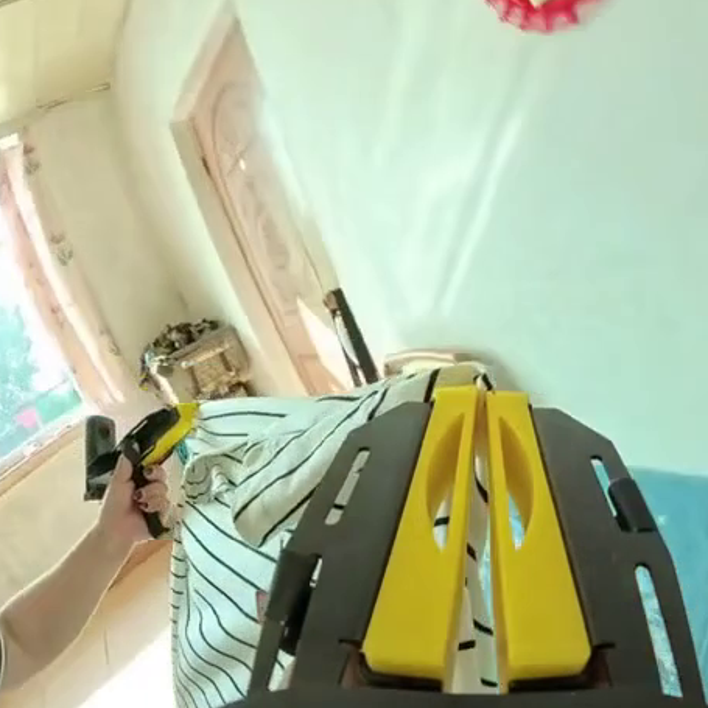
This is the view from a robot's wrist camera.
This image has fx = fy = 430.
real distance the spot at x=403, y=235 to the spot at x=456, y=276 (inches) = 10.1
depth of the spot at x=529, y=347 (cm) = 125.4
